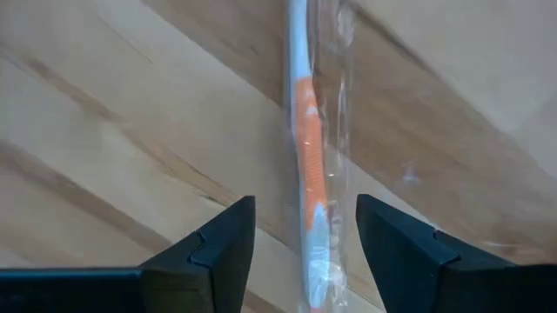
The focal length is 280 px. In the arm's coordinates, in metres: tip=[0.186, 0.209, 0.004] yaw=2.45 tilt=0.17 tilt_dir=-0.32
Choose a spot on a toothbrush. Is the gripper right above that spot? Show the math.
Toothbrush: at (306, 123)
Going straight down, the gripper lands at: (311, 202)
Gap right in the image ≈ -0.003 m
Gap up in the image ≈ 0.031 m
Image right, in the arm's axes = (cos(yaw), sin(yaw)) = (cos(2.45), sin(2.45)) = (-0.770, 0.638)
Image up, in the arm's axes = (-sin(yaw), cos(yaw)) = (-0.638, -0.770)
Move = gap right · image right + gap up · image up = -0.003 · (-0.770, 0.638) + 0.031 · (-0.638, -0.770) = (-0.017, -0.026) m
Target = tip + move = (0.186, 0.209) + (-0.017, -0.026) = (0.169, 0.183) m
Distance to move = √((-0.017)² + (-0.026)²) = 0.031 m
Lined up (within 0.02 m)? 0.031 ≥ 0.02, so no
